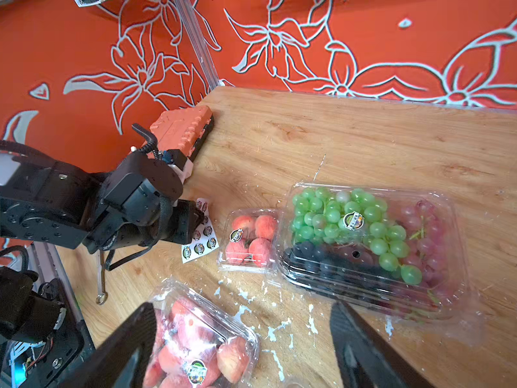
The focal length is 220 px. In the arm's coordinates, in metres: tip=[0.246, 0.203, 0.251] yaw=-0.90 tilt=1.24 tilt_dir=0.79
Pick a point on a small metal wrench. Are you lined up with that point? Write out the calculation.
Small metal wrench: pixel (103, 294)
Where the gripper would land if lowered vertically: (309, 375)
Gap right in the image ≈ -0.366 m
Gap up in the image ≈ 0.119 m
Image right, in the arm's axes = (cos(yaw), sin(yaw)) = (cos(-0.90), sin(-0.90)) = (0.622, -0.783)
Image up, in the arm's axes = (-sin(yaw), cos(yaw)) = (0.783, 0.622)
Move = gap right × image right + gap up × image up = -0.366 × (0.622, -0.783) + 0.119 × (0.783, 0.622) = (-0.134, 0.361) m
Target = tip + move = (0.246, 0.203) + (-0.134, 0.361) = (0.112, 0.564) m
Distance to move = √((-0.134)² + 0.361²) = 0.385 m
Lined up (within 0.02 m)? 0.385 ≥ 0.02, so no
